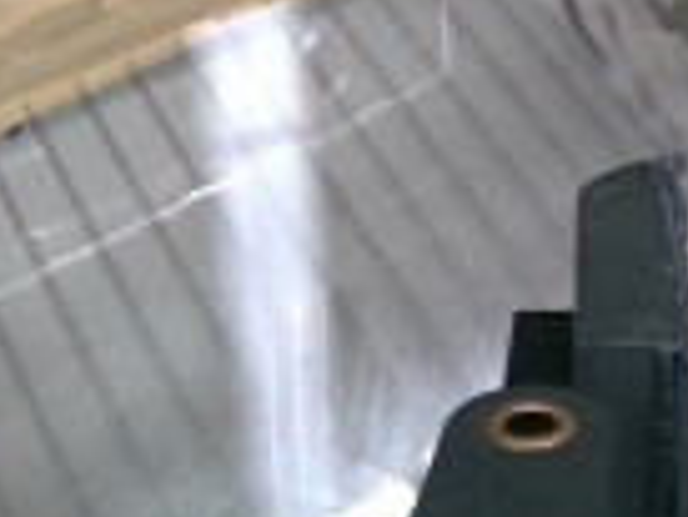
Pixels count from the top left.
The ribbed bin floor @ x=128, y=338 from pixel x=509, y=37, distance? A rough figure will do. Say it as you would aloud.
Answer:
nine centimetres
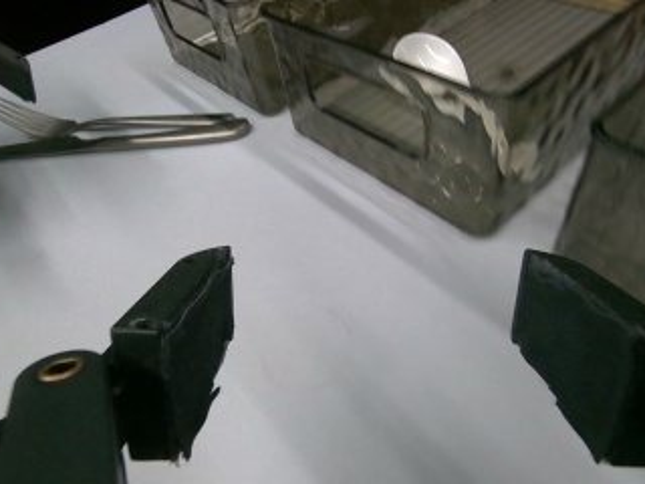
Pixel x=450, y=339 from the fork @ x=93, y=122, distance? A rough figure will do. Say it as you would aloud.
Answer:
thirty centimetres
